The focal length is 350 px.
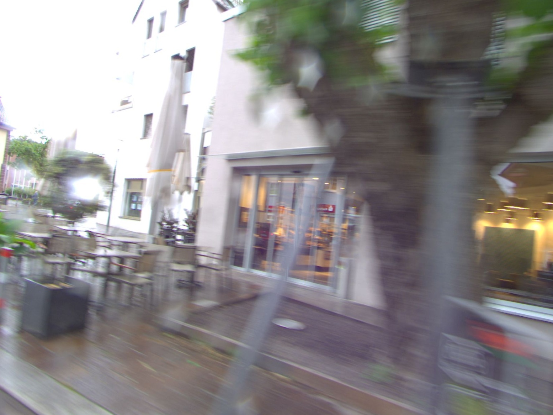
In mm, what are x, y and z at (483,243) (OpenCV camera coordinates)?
(1812, 311, 3190)

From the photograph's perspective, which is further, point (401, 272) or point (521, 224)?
point (521, 224)

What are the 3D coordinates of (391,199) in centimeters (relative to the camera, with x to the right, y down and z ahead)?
(79, -5, 250)

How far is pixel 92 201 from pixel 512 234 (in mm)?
15780

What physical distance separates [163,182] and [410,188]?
438cm

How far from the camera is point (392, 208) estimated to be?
253cm

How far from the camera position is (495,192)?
2.60m

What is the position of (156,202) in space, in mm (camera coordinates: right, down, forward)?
(-1992, -79, 5716)

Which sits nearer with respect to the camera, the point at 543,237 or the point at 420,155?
the point at 420,155

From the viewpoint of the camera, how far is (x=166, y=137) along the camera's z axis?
579 centimetres

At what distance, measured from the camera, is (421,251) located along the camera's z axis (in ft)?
8.90

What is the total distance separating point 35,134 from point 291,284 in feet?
150

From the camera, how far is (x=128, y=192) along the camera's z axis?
68.3 ft

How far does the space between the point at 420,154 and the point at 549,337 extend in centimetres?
459

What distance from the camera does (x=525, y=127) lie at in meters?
2.39

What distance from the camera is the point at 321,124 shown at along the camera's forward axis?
2343 millimetres

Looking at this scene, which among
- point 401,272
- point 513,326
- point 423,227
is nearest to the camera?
point 423,227

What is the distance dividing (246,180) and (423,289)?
8.03 m

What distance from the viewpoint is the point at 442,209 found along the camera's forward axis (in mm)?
2547

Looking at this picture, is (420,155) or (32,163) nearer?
(420,155)

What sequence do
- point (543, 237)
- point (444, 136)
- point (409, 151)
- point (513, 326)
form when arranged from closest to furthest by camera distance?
point (444, 136)
point (409, 151)
point (513, 326)
point (543, 237)

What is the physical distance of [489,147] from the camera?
2.55 metres

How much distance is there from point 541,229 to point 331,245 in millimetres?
10988
